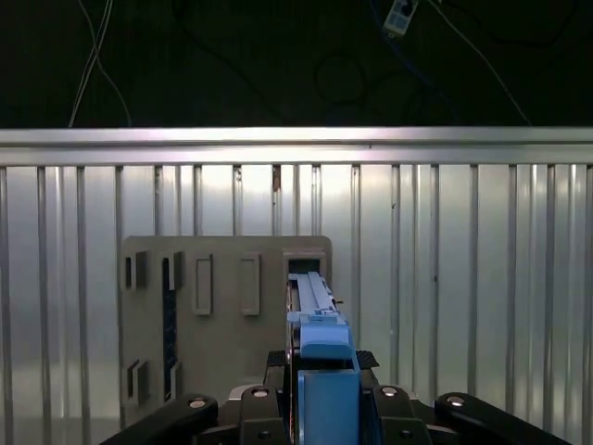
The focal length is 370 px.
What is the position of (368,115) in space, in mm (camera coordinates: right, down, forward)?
(241, -362, 1198)

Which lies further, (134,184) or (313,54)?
(313,54)

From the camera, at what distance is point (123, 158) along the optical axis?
14.59 inches

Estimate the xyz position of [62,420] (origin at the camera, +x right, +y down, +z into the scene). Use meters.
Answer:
(-0.240, 0.201, 0.377)

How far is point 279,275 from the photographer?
0.363 m

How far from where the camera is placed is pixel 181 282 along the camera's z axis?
360mm

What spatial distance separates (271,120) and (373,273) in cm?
93.1

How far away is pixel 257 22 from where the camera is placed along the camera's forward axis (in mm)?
1188

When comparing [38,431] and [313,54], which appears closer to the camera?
[38,431]

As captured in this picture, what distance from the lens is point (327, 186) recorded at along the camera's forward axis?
0.371 meters

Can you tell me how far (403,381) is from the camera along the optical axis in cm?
37.3

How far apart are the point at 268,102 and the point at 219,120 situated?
171 mm

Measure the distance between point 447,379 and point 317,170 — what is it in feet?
0.825

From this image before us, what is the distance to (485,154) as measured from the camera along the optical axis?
36.7 cm

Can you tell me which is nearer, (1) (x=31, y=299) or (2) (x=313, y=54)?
(1) (x=31, y=299)

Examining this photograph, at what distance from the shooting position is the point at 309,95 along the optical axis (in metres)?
1.197

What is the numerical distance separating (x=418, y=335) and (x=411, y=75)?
3.433 ft

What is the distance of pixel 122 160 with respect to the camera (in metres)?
0.371

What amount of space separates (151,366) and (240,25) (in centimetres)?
114.5

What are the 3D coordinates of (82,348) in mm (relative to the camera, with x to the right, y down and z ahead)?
(-218, 125, 376)

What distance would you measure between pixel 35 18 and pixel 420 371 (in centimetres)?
152.4
